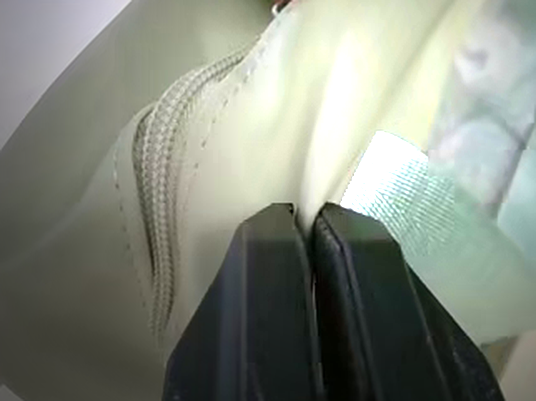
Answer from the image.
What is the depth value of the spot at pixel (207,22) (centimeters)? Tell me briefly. The spot at pixel (207,22) sits about 14.5 cm away.
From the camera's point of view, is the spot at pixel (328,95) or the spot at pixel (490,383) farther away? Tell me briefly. The spot at pixel (328,95), by depth.
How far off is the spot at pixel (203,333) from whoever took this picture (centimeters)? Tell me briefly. Its depth is about 6.9 cm.
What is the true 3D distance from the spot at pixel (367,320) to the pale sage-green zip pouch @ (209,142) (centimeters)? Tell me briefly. That's roughly 5.3 cm.
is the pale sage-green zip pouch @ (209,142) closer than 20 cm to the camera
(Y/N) Y
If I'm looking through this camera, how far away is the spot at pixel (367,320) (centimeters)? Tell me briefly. Estimated at 6.9 cm.
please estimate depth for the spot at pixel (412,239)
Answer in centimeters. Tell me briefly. Roughly 12.0 cm.
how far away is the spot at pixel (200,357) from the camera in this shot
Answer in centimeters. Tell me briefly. Around 6.7 cm.
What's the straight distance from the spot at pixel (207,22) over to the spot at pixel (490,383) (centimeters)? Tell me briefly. 10.4 cm
